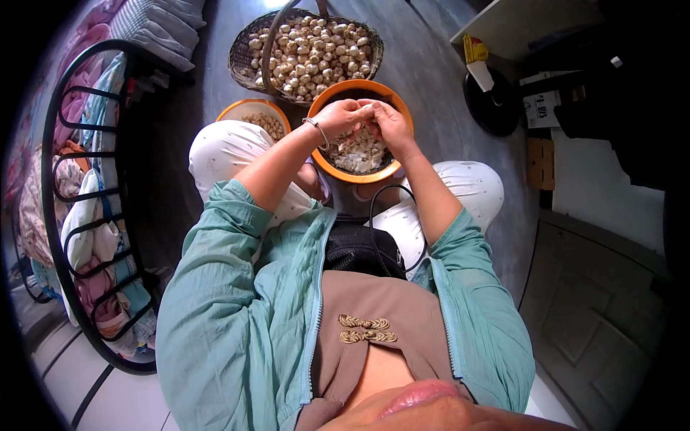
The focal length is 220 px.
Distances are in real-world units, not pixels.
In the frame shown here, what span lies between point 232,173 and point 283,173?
0.10m

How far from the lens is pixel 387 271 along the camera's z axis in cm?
35.7

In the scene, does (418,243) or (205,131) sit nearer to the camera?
(205,131)

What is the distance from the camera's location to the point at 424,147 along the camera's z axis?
81.3 centimetres

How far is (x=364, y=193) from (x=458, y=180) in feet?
1.33

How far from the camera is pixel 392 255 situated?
1.285 feet

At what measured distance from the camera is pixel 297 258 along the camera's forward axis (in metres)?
0.27

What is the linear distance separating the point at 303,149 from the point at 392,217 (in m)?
0.24

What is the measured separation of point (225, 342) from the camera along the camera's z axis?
0.435ft

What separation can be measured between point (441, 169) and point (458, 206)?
112 mm

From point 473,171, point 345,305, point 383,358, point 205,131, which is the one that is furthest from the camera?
point 473,171

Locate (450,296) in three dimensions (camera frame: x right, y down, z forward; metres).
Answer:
(0.133, 0.091, 0.242)

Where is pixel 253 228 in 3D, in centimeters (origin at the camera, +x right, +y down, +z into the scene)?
(-13.6, 0.9, 31.2)

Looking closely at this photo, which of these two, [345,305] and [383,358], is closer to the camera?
[383,358]

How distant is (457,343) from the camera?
0.18 metres

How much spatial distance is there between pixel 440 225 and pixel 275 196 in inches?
11.48

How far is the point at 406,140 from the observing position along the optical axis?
36.1cm

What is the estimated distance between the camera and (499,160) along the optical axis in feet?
2.72

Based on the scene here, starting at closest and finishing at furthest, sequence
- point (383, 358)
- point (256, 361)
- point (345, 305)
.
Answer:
point (256, 361), point (383, 358), point (345, 305)

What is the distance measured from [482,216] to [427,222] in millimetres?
129

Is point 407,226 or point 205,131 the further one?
point 407,226

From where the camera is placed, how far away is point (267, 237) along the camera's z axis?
0.38 meters

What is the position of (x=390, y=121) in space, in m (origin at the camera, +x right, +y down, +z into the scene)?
(0.083, -0.182, 0.361)
